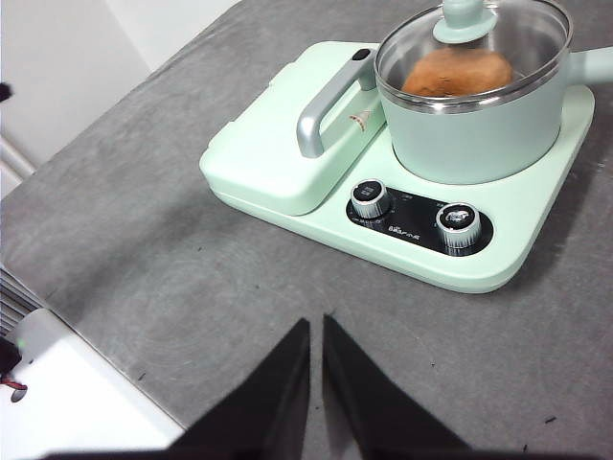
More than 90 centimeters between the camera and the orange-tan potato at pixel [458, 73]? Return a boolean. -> False
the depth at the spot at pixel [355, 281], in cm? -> 42
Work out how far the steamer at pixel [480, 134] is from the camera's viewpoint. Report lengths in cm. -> 34
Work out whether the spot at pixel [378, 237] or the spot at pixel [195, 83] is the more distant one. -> spot at pixel [195, 83]
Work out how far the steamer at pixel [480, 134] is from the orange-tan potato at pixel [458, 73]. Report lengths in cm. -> 6
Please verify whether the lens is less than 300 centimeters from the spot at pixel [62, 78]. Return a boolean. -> True
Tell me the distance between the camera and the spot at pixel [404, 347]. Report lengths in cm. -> 37
